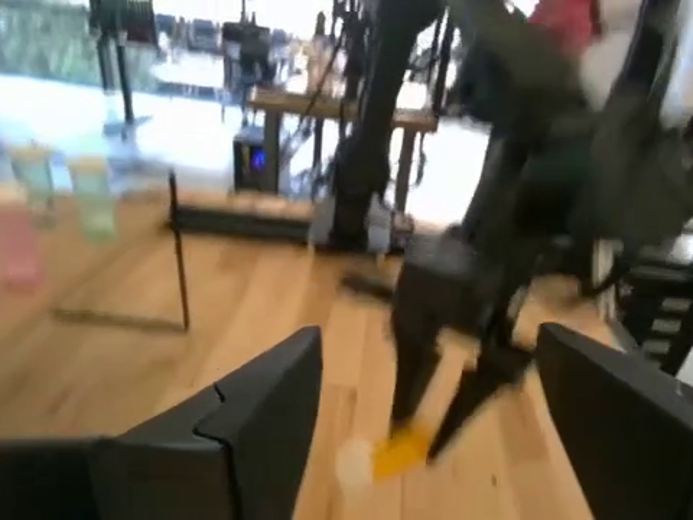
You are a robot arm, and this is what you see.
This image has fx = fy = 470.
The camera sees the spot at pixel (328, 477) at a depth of 36.9 centimetres.
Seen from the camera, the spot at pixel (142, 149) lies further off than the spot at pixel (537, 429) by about 335.3 centimetres.
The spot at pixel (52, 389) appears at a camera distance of 43.7 centimetres.
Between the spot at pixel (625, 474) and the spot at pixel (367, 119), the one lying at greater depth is the spot at pixel (367, 119).
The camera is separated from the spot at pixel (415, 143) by 190.5 centimetres.
